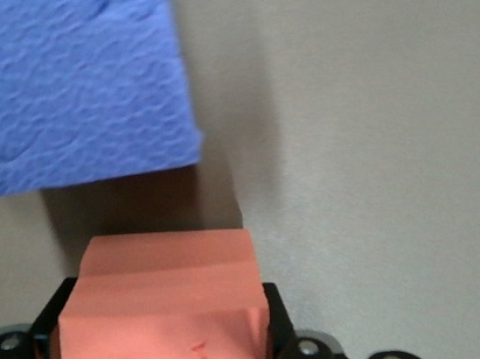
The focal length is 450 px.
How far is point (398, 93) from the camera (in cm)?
17.5
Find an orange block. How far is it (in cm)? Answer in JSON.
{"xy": [165, 315], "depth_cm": 12.3}
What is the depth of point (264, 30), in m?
0.168
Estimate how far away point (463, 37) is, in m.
0.171
